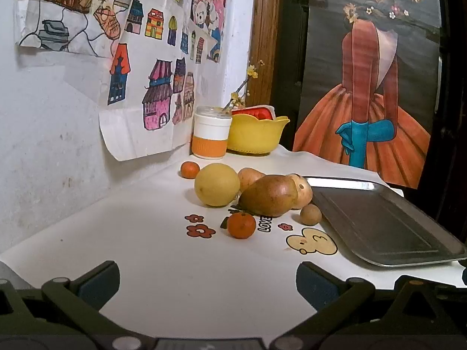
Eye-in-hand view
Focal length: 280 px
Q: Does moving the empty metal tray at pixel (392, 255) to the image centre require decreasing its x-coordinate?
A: yes
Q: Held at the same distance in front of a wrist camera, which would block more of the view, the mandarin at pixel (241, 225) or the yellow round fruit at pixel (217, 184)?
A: the yellow round fruit
